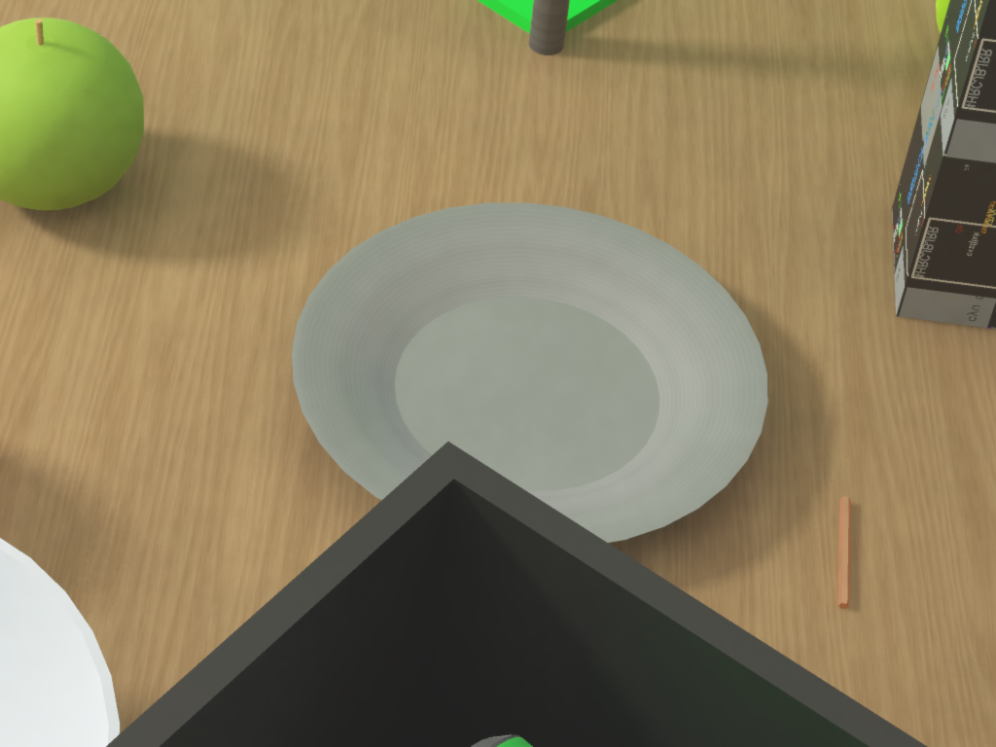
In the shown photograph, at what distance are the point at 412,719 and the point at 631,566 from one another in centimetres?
10.6

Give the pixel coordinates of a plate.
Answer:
(534, 362)

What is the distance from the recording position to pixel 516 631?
576mm

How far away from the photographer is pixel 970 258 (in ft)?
2.72

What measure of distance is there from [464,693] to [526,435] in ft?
0.64

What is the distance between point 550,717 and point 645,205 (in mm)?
339

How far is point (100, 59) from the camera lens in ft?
2.71

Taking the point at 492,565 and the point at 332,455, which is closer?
the point at 492,565

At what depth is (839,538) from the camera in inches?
30.48

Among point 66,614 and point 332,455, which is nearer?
point 66,614

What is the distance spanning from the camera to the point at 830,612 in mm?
754

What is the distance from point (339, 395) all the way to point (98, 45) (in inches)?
6.42

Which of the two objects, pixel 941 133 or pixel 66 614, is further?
pixel 941 133

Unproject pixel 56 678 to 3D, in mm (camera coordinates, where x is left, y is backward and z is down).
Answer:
(127, -653, 88)

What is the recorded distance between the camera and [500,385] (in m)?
0.81

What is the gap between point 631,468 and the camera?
2.571ft

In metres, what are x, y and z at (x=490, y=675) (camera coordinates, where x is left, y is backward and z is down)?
(0.002, -0.595, 0.079)

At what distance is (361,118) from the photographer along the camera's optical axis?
0.91 meters
